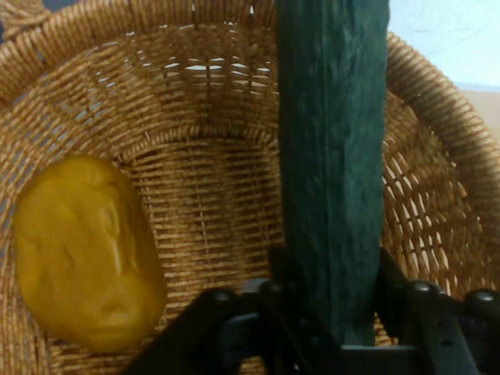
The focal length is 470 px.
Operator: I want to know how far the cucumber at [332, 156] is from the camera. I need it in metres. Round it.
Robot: 0.13 m
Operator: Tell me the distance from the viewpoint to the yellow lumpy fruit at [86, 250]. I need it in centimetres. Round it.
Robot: 20 cm
